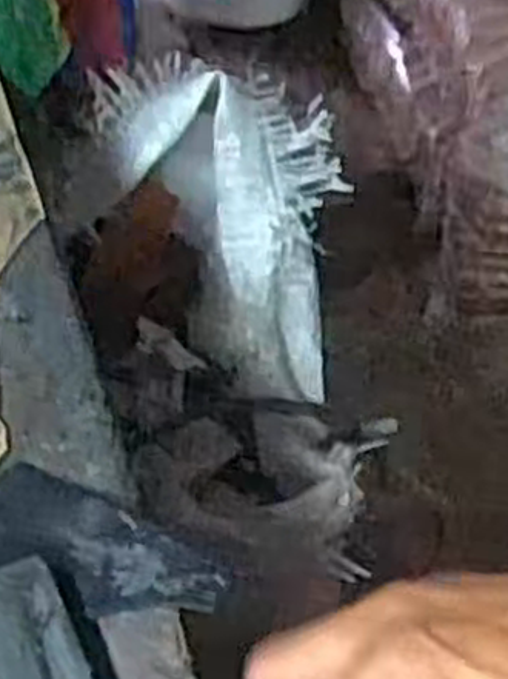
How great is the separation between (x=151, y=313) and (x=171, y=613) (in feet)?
1.445

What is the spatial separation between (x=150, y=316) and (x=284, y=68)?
99.4 cm

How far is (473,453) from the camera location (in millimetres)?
1483

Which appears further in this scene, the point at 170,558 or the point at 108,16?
the point at 108,16

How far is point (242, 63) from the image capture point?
1749 mm

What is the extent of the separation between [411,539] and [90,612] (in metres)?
1.088

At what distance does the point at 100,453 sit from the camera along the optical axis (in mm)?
459

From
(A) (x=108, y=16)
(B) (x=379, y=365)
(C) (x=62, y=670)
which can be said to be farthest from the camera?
(B) (x=379, y=365)

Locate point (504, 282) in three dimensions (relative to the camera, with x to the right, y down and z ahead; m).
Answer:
(0.299, -0.066, 1.455)

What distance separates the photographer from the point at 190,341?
835 mm

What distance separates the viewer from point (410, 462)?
1.485 metres

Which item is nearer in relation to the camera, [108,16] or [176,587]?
[176,587]

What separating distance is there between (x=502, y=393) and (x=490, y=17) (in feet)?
1.558

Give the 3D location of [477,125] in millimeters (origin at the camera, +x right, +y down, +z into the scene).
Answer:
(269, -256, 1486)

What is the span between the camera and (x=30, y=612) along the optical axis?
15.31 inches

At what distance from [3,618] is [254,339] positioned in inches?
14.73

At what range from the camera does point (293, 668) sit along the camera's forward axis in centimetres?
35.1

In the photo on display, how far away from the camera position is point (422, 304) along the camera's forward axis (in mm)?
1550

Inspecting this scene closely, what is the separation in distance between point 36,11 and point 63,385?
0.769 feet

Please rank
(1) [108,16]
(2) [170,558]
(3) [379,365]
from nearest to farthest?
(2) [170,558]
(1) [108,16]
(3) [379,365]

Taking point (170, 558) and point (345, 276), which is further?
point (345, 276)

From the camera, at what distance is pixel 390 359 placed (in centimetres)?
153.8

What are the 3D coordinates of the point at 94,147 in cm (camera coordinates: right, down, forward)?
(-9.8, -11.7, 72.6)
